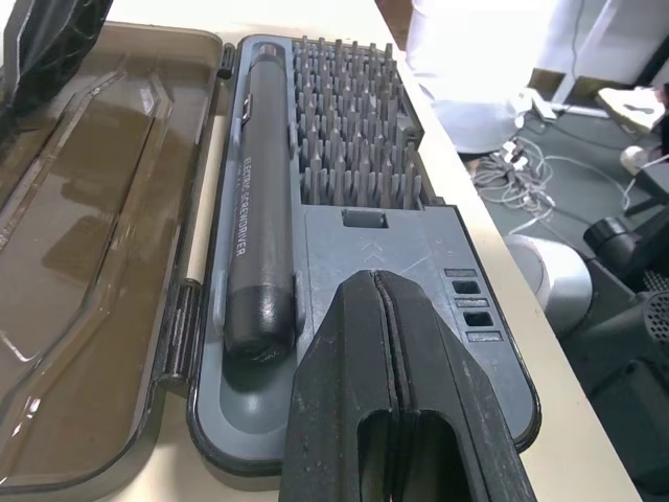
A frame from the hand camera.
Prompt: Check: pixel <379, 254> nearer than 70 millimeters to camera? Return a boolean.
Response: false

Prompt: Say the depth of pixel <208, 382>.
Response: 98 millimeters

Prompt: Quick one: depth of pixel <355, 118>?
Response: 177 millimeters

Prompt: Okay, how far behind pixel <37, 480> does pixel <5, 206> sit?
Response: 48 millimeters

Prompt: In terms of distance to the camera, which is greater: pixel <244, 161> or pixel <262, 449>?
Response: pixel <244, 161>

